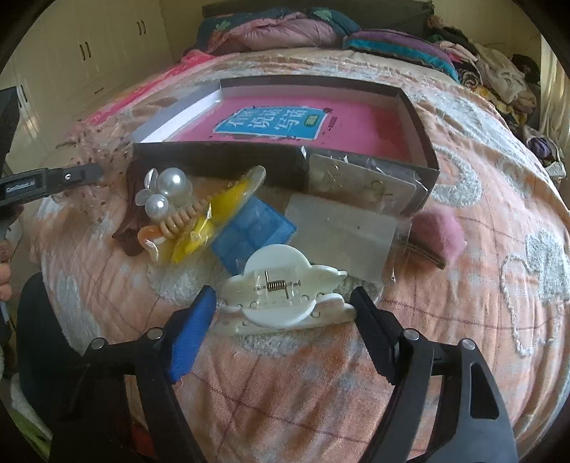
<question>How far does the camera sit from the bag located at x=221, y=206? Measure in inches. Number only.</question>
<answer>4.6</answer>
<question>How far does the camera sit from the pink pompom clip located at x=438, y=234? Measure in inches. Number only.</question>
<answer>3.8</answer>
<question>How far does the camera sit from the blue case located at x=249, y=234? Measure in inches. Number only.</question>
<answer>4.5</answer>
<question>How far does the camera sit from the pearl clip located at x=167, y=192? Measure in inches. Number only.</question>
<answer>5.7</answer>
<question>How far does the camera sit from the surface at x=335, y=212? Measure in inches. Number only.</question>
<answer>5.0</answer>
